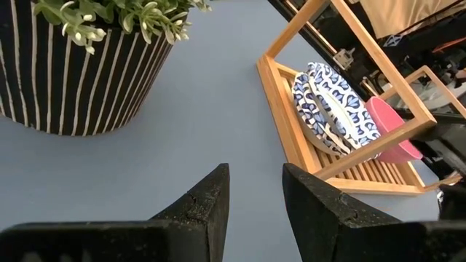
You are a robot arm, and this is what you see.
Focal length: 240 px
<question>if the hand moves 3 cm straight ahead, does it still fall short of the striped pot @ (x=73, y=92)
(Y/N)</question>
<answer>Y.</answer>
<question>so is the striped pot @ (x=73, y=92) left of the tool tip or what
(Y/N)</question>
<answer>Y.</answer>
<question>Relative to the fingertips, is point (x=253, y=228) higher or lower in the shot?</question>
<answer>Lower.</answer>
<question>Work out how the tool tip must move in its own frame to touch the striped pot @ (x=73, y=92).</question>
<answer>Left: 11.7 cm, up: 2.8 cm and forward: 5.7 cm.</answer>
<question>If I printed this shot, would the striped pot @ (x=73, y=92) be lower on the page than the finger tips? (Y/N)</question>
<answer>N.</answer>
